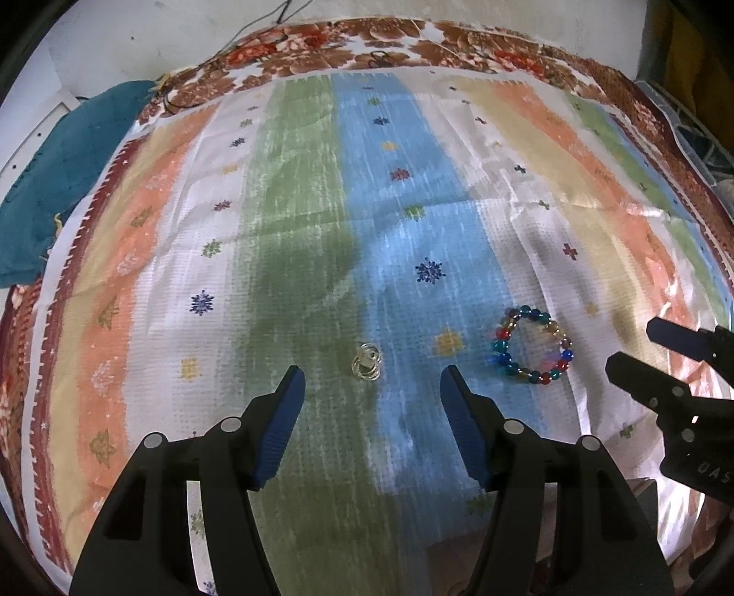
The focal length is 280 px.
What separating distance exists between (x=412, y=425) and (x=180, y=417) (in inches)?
6.52

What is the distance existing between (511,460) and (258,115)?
471 mm

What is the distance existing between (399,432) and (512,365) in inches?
3.52

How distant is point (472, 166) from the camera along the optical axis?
264mm

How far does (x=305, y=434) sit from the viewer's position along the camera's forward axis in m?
0.159

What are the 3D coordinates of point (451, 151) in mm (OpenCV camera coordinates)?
(90, -170, 277)

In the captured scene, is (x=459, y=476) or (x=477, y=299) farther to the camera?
(x=477, y=299)

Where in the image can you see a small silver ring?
(365, 362)

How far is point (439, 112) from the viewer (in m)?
0.320

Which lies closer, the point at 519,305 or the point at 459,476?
the point at 459,476

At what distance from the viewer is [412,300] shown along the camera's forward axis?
204mm

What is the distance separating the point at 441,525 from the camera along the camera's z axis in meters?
0.132

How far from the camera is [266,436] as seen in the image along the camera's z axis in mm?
75

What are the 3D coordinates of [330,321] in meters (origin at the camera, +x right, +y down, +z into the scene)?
(-0.029, 0.013, 0.198)

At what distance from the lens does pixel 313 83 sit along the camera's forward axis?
0.378 meters

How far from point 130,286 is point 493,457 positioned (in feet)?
1.057

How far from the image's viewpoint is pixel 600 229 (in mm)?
226

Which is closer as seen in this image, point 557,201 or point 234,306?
point 234,306
